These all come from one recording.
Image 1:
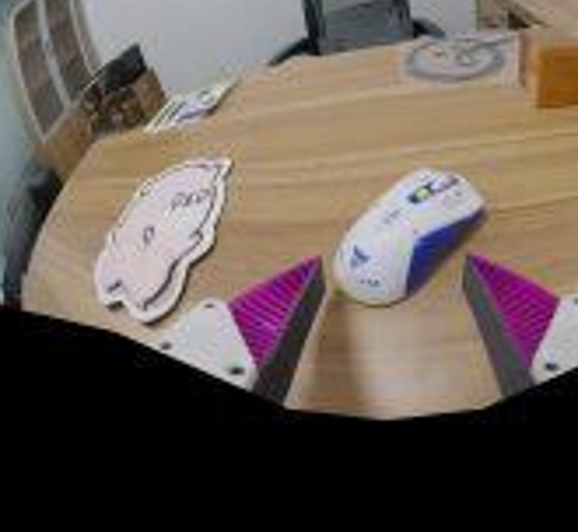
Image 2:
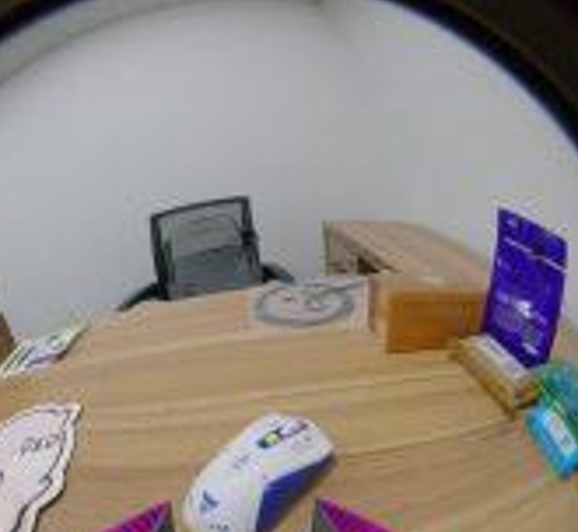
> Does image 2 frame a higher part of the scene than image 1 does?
yes
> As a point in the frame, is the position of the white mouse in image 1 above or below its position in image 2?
above
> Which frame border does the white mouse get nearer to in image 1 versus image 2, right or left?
right
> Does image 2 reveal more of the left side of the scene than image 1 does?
no
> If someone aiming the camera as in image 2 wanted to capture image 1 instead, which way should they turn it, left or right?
left
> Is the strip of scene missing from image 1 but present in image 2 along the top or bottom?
top
